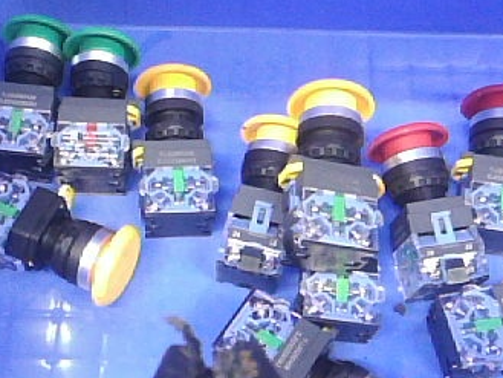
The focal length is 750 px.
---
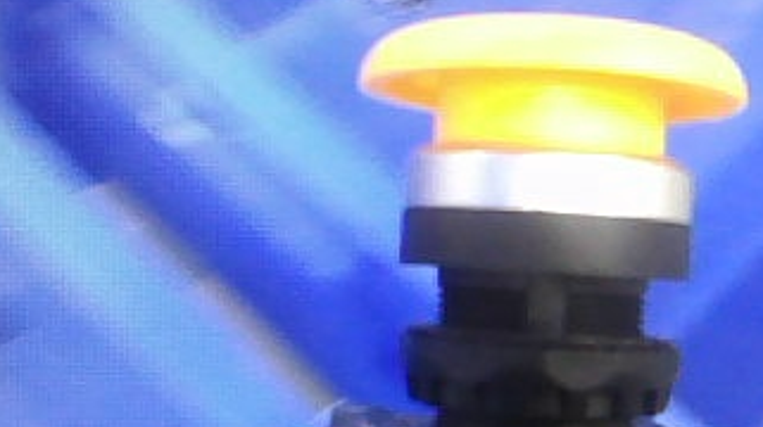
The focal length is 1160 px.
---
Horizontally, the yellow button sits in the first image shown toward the left.
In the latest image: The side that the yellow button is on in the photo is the right.
